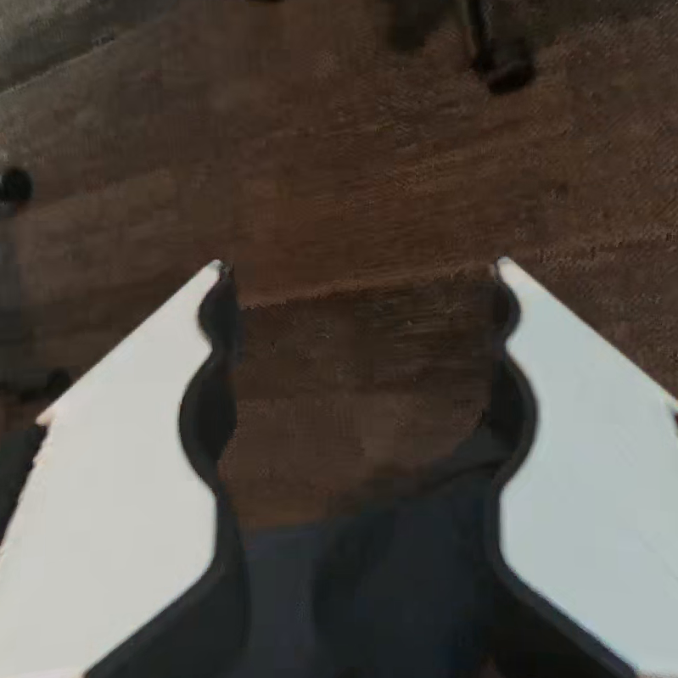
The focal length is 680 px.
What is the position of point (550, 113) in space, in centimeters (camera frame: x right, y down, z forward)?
(25.5, -27.3, 81.3)

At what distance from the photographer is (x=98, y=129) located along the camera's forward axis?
119.9 cm

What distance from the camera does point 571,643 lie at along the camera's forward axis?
0.214 feet

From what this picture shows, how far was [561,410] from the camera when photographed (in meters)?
0.09

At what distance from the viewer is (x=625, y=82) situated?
769 millimetres

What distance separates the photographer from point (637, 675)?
0.06 meters

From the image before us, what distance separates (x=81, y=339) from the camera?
123.0 cm

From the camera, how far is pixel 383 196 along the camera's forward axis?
92.8 centimetres

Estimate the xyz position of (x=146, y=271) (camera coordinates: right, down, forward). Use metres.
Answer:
(-0.320, -0.113, 1.150)

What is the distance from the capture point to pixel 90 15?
1.21m

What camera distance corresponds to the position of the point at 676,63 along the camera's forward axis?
0.74m
